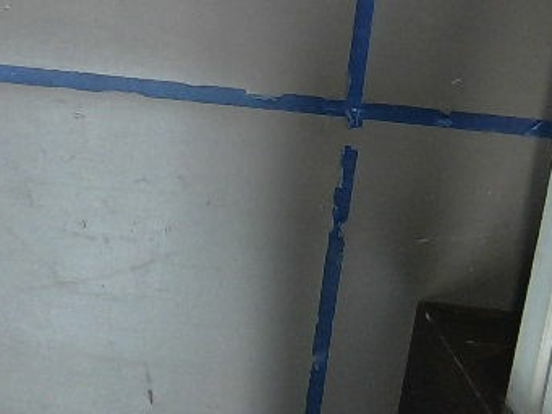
point (259, 232) depth from viewpoint (cm)	45.1
point (52, 262) depth value (cm)	45.0
point (376, 385) depth estimate (cm)	47.9
depth to point (230, 346) (cm)	46.9
est. distance point (259, 232) to point (93, 392) (cm)	14.9
camera-to-point (413, 186) distance (cm)	44.8
